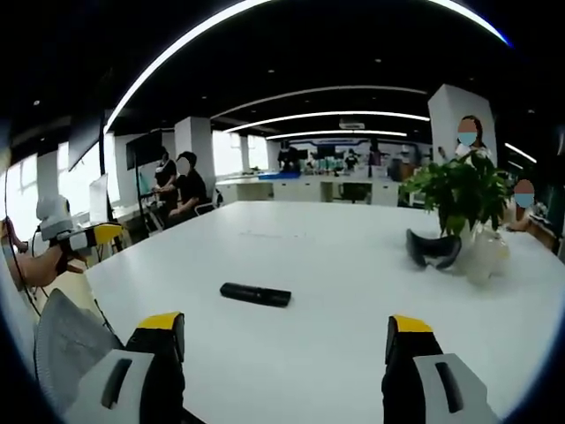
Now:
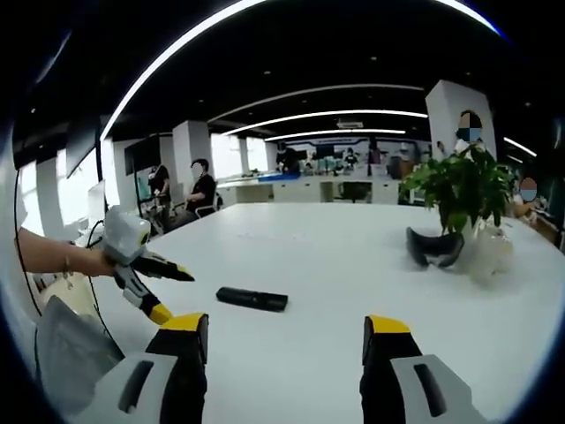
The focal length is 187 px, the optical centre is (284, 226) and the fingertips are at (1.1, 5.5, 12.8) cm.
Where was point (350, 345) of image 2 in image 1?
[354, 343]
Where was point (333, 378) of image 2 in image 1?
[337, 373]
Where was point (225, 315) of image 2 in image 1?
[229, 310]
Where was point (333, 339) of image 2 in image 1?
[336, 335]
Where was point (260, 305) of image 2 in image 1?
[264, 300]
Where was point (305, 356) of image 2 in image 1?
[309, 351]
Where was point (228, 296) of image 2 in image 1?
[231, 291]
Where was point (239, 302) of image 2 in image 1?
[243, 298]
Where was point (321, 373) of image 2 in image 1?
[326, 368]
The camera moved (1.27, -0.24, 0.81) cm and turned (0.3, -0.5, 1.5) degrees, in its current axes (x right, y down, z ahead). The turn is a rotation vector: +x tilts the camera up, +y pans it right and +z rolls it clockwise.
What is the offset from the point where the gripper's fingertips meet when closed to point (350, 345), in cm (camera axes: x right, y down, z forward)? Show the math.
In image 1: (354, 343)
Lens distortion: too large to triangulate
Depth ≈ 22.2 cm
Right of the camera ≈ 9.8 cm
Down from the camera ≈ 17.7 cm
Offset = (right, down, depth) - fingertips = (9.8, 17.7, 22.2) - (1.1, 5.5, 12.8) = (8.7, 12.2, 9.4) cm
Between the fingers? no
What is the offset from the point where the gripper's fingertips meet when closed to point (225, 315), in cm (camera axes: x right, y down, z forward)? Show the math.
In image 1: (229, 310)
Lens distortion: too large to triangulate
Depth ≈ 30.9 cm
Right of the camera ≈ -11.0 cm
Down from the camera ≈ 16.8 cm
Offset = (right, down, depth) - fingertips = (-11.0, 16.8, 30.9) - (1.1, 5.5, 12.8) = (-12.1, 11.3, 18.1) cm
Between the fingers? no
